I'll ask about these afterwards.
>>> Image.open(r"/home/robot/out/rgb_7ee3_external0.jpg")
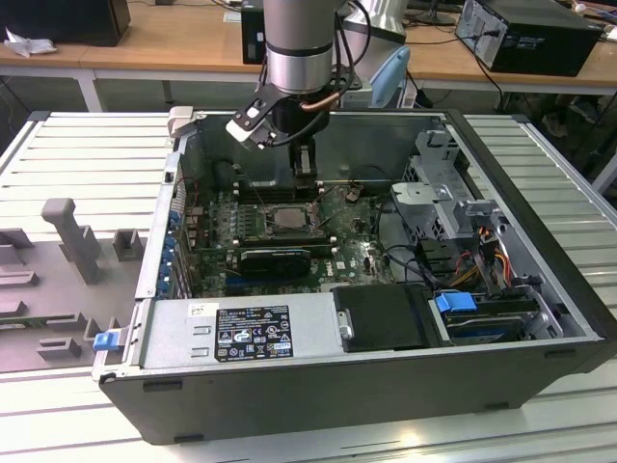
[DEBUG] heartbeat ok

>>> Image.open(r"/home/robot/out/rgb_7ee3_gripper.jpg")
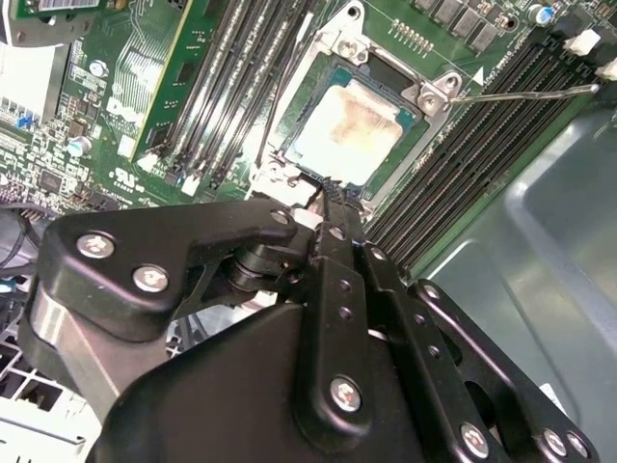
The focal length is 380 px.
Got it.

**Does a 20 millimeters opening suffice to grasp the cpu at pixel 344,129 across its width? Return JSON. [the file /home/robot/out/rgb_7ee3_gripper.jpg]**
{"estimate": false}

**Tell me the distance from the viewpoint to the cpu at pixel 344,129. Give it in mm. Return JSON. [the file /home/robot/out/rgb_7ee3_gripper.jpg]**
{"estimate_mm": 187}

